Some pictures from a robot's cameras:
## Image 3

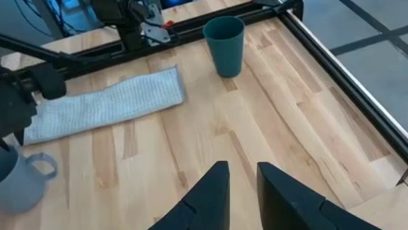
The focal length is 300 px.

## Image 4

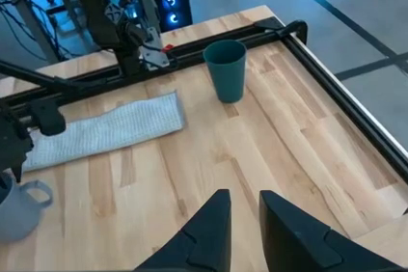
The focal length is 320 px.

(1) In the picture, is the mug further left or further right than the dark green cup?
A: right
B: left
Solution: B
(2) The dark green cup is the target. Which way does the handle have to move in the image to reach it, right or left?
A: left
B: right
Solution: B
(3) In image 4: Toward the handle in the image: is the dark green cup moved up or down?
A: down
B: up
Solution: A
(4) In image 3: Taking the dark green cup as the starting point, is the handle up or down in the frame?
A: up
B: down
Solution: B
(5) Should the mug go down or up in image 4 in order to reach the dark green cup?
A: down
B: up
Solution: B
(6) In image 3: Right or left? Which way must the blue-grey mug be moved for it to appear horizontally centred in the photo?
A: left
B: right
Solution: B
